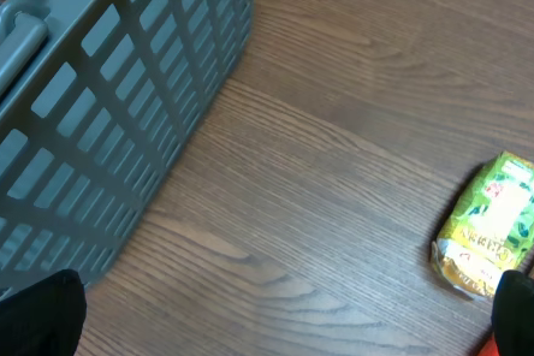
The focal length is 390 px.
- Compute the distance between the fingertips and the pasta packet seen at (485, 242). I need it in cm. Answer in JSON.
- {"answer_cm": 31.2}
